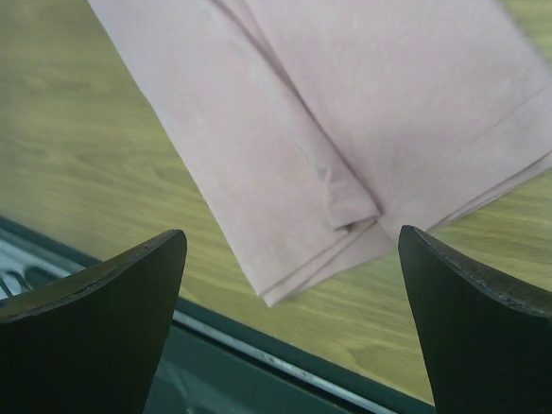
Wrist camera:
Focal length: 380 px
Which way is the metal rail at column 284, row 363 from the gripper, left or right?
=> Left
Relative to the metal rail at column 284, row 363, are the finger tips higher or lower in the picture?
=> Higher
